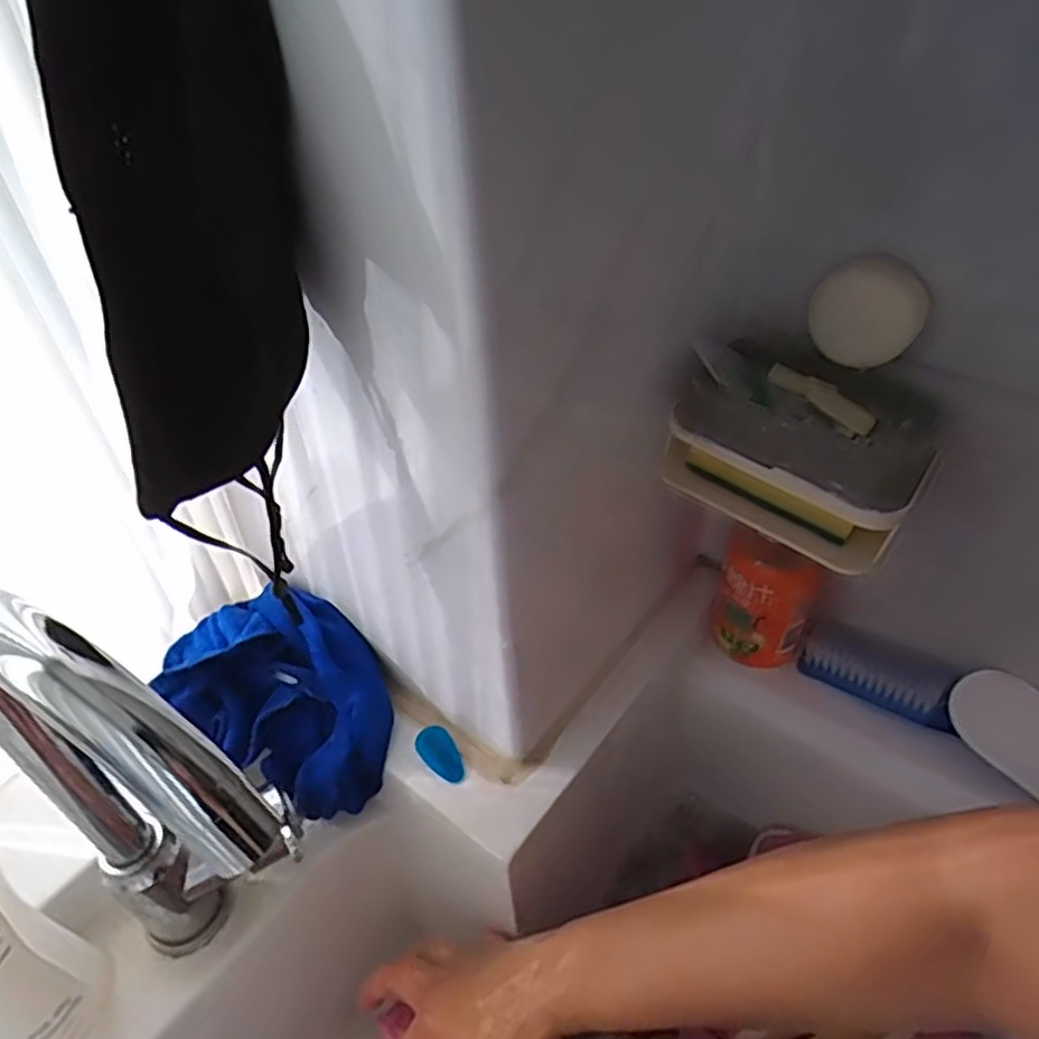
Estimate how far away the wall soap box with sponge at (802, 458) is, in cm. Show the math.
Opposite edges: (684, 380), (916, 501)
Actual size ~ 14.5 cm
Apparent size = sqrt((916 - 684)**2 + (501 - 380)**2) = 262 px
Focal length ~ 750 px
Distance = focal length * actual size / apparent size = 750 * 14.5 / 262 = 41.5 cm
